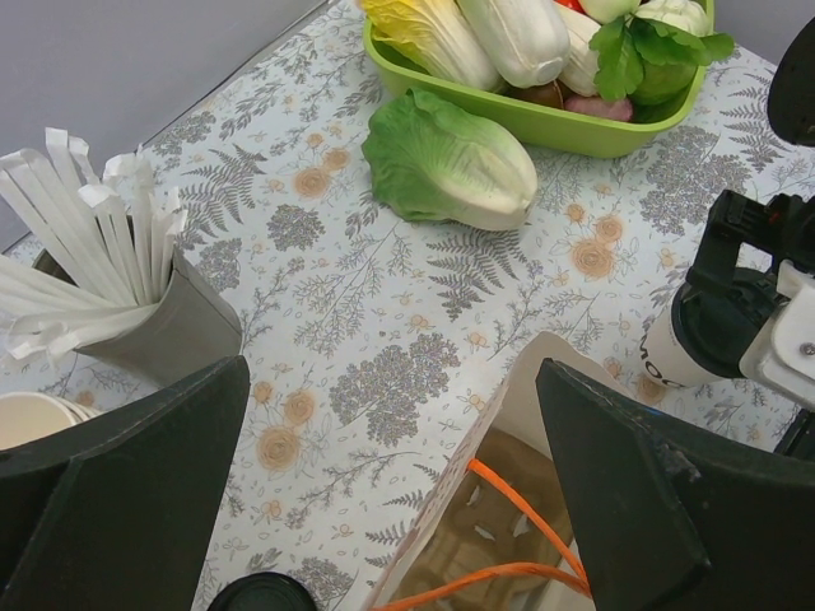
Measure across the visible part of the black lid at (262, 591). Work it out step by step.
Real size ≈ 6.7 cm
Endpoints: (222, 591), (307, 591)
Size in pixels = 307 − 222 = 85 px
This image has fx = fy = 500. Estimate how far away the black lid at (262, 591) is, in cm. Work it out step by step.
Depth = focal length × real size ÷ size in pixels = 500 × 6.7 ÷ 85 = 39.4 cm
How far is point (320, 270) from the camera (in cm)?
52.1
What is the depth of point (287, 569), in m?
0.42
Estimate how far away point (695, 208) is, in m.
0.54
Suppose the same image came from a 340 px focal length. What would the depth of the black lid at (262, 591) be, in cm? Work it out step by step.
Depth = focal length × real size ÷ size in pixels = 340 × 6.7 ÷ 85 = 26.8 cm
